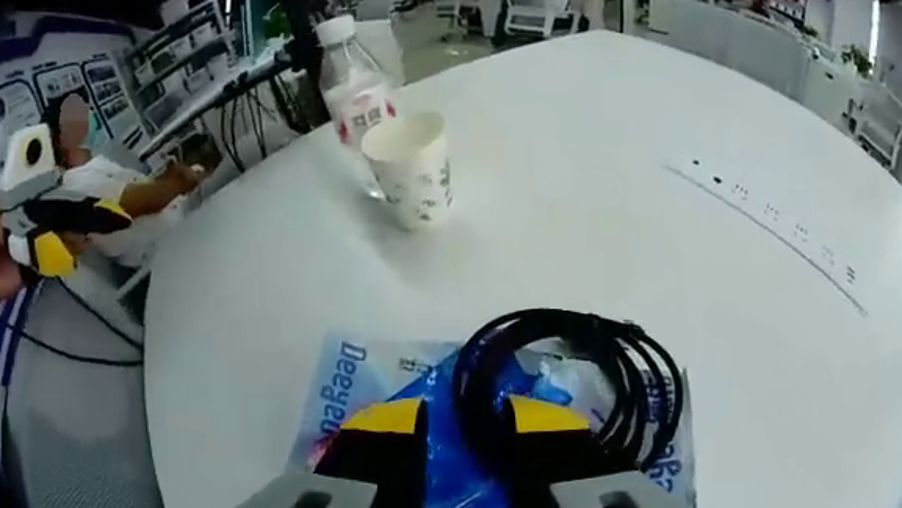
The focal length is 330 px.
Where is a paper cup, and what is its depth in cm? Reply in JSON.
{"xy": [403, 149], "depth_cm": 22.4}
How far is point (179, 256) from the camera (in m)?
0.331
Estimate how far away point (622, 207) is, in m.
0.255
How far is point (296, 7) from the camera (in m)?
0.424
